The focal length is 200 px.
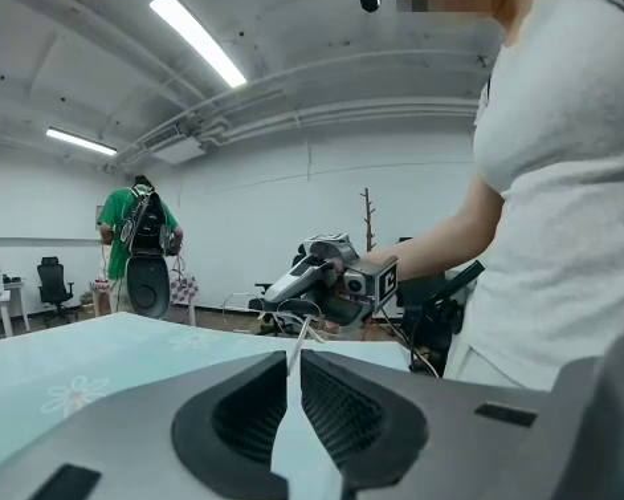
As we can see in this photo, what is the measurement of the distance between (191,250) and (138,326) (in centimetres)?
317.1

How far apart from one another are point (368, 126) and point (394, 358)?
324.1 centimetres

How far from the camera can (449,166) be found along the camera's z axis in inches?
100.94

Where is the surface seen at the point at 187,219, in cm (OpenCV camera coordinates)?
(-233.6, -59.4, 334.3)

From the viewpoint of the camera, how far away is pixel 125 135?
2555mm

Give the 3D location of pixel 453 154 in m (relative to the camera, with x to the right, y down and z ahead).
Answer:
(2.123, -1.407, 2.547)

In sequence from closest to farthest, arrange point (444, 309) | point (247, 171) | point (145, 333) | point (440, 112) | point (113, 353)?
1. point (444, 309)
2. point (113, 353)
3. point (145, 333)
4. point (440, 112)
5. point (247, 171)

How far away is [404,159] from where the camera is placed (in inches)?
105.99

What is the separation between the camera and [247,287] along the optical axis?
309.6 cm

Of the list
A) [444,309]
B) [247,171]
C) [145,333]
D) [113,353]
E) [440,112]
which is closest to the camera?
[444,309]

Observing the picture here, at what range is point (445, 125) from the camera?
255.6cm

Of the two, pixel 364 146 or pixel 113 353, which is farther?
pixel 364 146

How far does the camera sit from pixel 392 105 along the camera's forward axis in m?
2.25

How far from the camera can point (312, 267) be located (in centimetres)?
27.1

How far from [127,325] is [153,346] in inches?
10.93

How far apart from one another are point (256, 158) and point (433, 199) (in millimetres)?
2802

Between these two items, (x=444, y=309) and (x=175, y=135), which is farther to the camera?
(x=175, y=135)

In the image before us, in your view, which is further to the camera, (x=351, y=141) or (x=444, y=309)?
(x=351, y=141)

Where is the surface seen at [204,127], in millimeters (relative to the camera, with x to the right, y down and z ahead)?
(-1690, -2004, 2693)

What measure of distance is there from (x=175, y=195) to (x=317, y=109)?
3092 millimetres

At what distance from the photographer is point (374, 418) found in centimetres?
6.4

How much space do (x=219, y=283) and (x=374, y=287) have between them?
3.42 meters

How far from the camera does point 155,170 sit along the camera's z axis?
355.4 centimetres
